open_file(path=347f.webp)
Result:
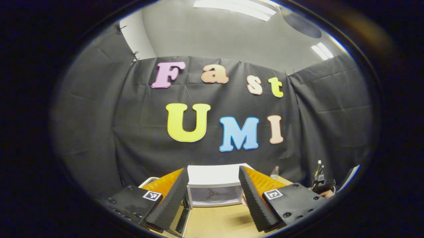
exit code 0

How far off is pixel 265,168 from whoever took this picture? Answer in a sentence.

The distance between the lens and pixel 265,168 is 82.5 centimeters.

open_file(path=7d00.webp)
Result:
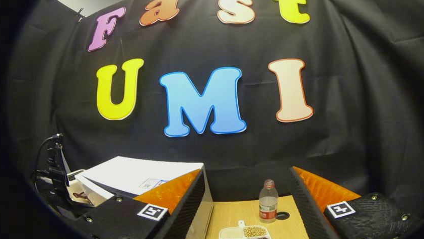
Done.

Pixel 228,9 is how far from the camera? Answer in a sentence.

The camera is separated from pixel 228,9 by 61.0 centimeters.

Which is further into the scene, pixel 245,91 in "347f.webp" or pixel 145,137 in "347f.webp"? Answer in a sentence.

Of the pair pixel 245,91 in "347f.webp" and pixel 145,137 in "347f.webp", the one farther out is pixel 245,91 in "347f.webp".

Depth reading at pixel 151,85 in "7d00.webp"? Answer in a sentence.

Pixel 151,85 in "7d00.webp" is at a depth of 66.6 centimeters.

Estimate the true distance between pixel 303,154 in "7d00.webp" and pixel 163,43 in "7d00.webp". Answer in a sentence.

The actual distance between pixel 303,154 in "7d00.webp" and pixel 163,43 in "7d00.webp" is close to 84.2 centimeters.

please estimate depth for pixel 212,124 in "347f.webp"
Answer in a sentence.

The camera is separated from pixel 212,124 in "347f.webp" by 82.4 centimeters.

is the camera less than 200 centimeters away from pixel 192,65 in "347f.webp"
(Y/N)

Y.

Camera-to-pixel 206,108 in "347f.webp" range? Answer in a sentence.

The depth at pixel 206,108 in "347f.webp" is 83.3 centimeters.

